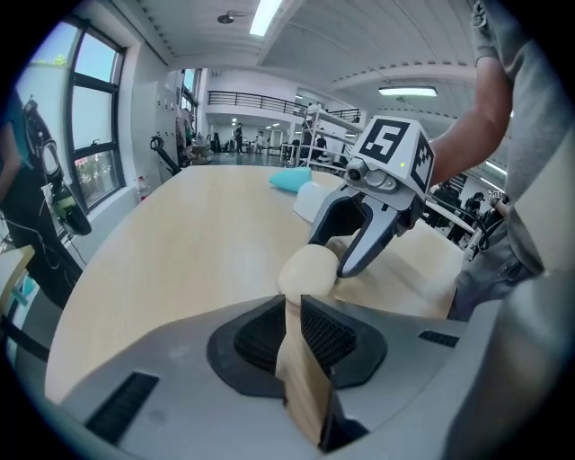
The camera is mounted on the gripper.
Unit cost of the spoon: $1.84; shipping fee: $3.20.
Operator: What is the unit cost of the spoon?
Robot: The unit cost of the spoon is $1.84.
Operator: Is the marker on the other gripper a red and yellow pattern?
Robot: No, it's black and white.
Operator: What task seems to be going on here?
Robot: Handling a wooden utensil with two grippers
Operator: Judge whether the spot at 309,269 lies more than 0.2 m away from the camera. True or false?
Robot: False
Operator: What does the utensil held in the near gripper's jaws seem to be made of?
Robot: It seems to be made of light-coloured wood.
